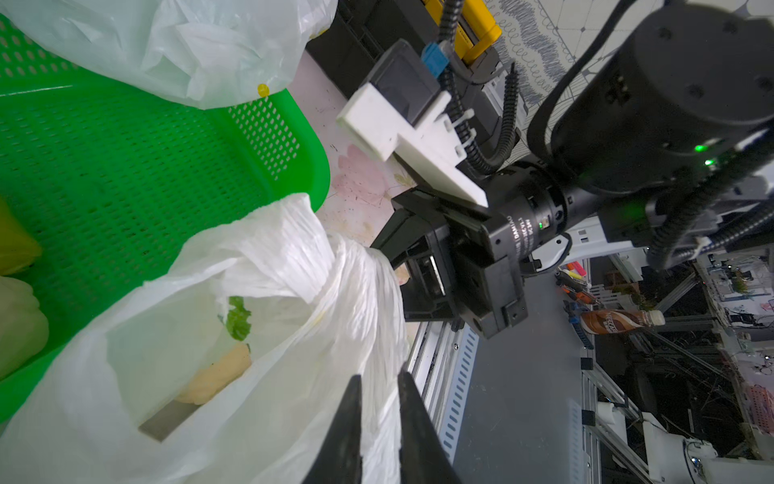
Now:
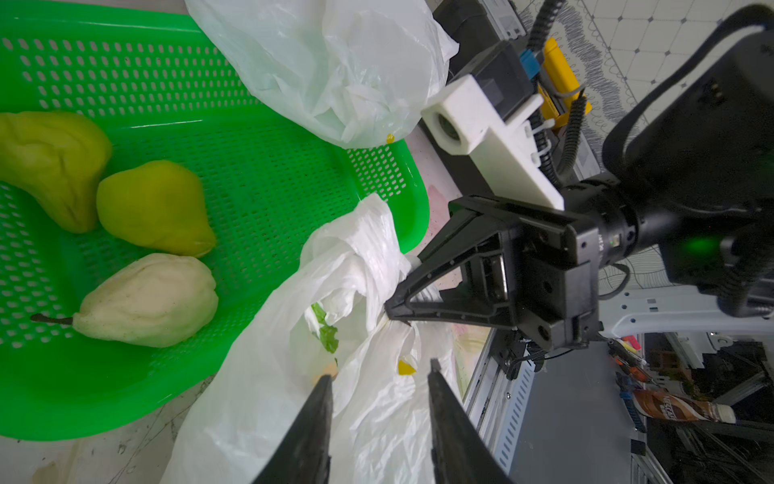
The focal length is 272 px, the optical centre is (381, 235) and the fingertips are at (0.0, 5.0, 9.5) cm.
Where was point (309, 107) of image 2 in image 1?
[136, 60]
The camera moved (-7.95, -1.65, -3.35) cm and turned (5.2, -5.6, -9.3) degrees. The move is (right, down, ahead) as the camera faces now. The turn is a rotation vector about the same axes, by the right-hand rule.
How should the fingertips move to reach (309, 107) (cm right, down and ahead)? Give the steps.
Match in image 1: (136, 60)
Lens distortion: small
Without the rotation = (136, 60) rotated by (-5.2, 5.6, 9.3) degrees = (216, 74)
Disparity in x = 216 - 309 = -93 px
Pixels from centre = 216 - 381 = -165 px
Depth = (focal length * move right - pixels from centre * move ahead) / disparity = (272 * (-7.95) - (-165) * (-3.35)) / (-93) = (-2162.4 - 552.75) / (-93) = -2715.15 / (-93) = 29.2 cm
Right of the camera: about -7.7 cm
Down from the camera: about -12.8 cm
From the fingertips = (right, down, depth) - fingertips = (-7.7, -12.8, 29.2) - (0.0, 5.0, 9.5) = (-7.7, -17.8, 19.7) cm
Between the fingers? no
